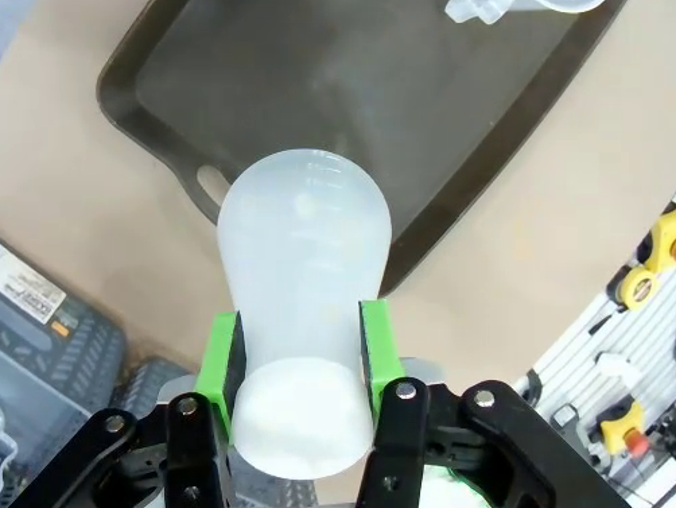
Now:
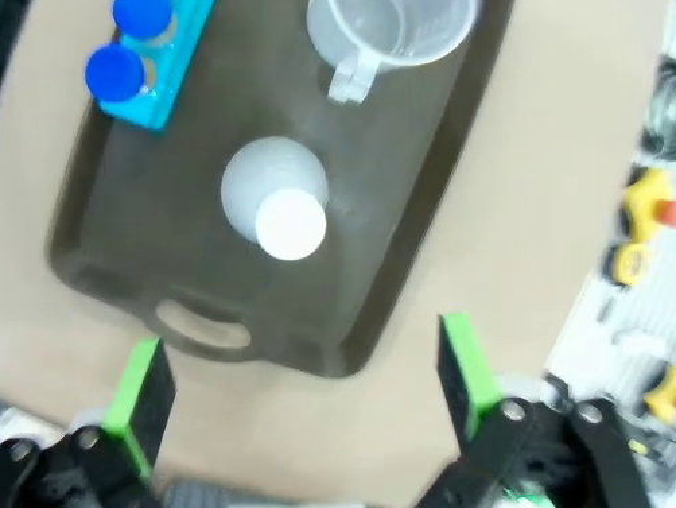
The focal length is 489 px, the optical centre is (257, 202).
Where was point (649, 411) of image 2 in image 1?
[601, 437]
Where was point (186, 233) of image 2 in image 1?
[254, 104]
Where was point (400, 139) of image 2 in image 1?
[491, 82]
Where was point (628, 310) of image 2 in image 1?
[620, 333]
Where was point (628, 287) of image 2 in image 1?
[628, 311]
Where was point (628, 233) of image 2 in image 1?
[646, 259]
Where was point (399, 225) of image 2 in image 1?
[464, 165]
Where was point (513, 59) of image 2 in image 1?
[611, 50]
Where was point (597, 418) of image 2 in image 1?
on the gripper
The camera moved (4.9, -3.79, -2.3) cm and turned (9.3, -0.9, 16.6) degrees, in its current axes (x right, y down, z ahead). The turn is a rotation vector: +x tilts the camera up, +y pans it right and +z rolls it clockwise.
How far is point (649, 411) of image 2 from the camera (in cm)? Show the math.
Match in image 1: (601, 437)
Lens distortion: too large to triangulate
Depth ≈ 58.7 cm
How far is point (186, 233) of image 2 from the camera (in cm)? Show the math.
Match in image 1: (254, 104)
Lens distortion: small
Without the rotation = (254, 104) rotated by (-9.3, 0.9, -16.6) degrees = (246, 187)
Shift in x = 246 - 186 = 60 px
Pixels from centre = 246 - 257 = -11 px
Depth = (focal length * move right - pixels from centre * move ahead) / shift = (489 * 4.9 - (-11) * (-2.3)) / 60 = (2396.1 - 25.3) / 60 = 2370.8 / 60 = 39.5 cm
